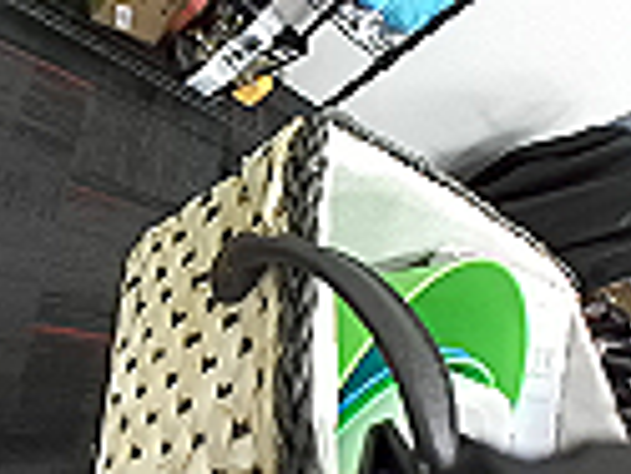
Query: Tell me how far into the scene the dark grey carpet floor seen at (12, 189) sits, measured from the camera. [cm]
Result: 92.2 centimeters
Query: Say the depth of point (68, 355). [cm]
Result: 87.4 centimeters
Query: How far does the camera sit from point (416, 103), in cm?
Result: 174.0 centimeters
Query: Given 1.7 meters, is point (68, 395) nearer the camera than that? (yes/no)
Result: yes
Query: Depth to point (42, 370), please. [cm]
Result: 83.4 centimeters
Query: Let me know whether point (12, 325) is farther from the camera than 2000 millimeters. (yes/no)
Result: no
